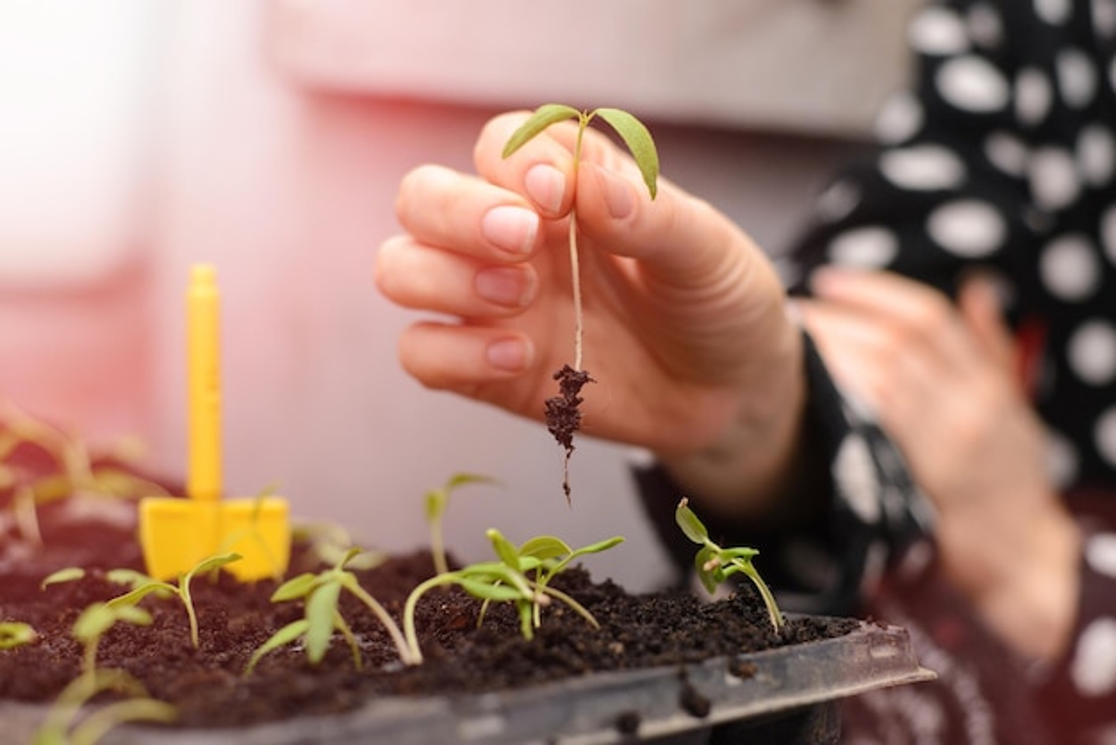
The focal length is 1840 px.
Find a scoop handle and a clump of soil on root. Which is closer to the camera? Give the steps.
Scoop handle: at (204, 384), depth ≈ 46.8 cm
Clump of soil on root: at (566, 414), depth ≈ 37.0 cm
Depths: 37.0 < 46.8
Closer to the camera: clump of soil on root
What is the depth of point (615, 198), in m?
0.389
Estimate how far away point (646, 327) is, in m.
0.496
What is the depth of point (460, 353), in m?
0.466
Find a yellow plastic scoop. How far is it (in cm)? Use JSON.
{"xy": [204, 489], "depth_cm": 47.5}
